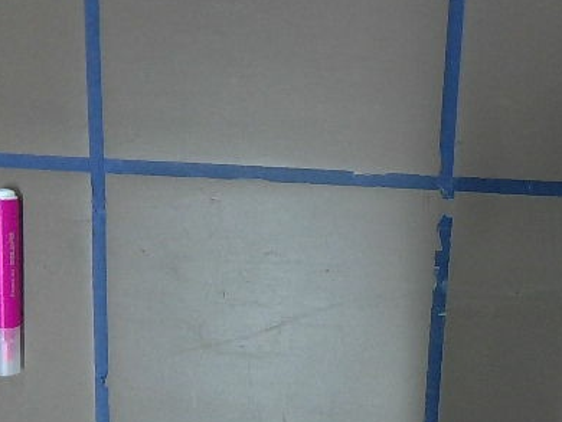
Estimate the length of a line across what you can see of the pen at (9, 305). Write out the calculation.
Actual size ≈ 13.8 cm
Endpoints: (7, 187), (11, 375)
Size in the image = sqrt((11 - 7)^2 + (375 - 187)^2) = 188 px
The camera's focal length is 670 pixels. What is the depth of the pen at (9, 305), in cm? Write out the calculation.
Depth = focal length * actual size / size in the image = 670 * 13.8 / 188 = 49.2 cm
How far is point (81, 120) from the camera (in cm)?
45.7
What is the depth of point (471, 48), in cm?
43.7
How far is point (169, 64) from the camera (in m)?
0.448
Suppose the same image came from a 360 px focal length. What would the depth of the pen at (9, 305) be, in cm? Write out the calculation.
Depth = focal length * actual size / size in the image = 360 * 13.8 / 188 = 26.4 cm
